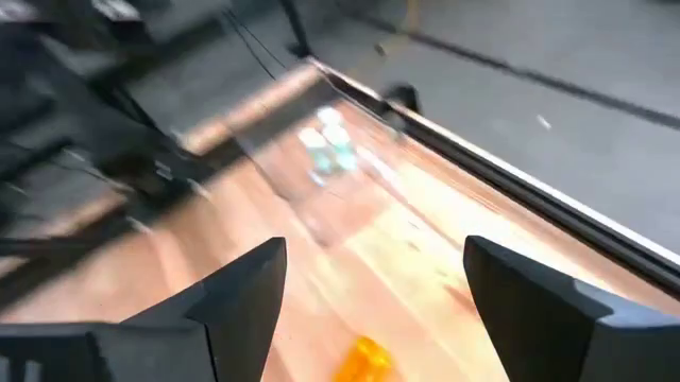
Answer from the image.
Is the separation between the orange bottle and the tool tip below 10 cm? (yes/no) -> No
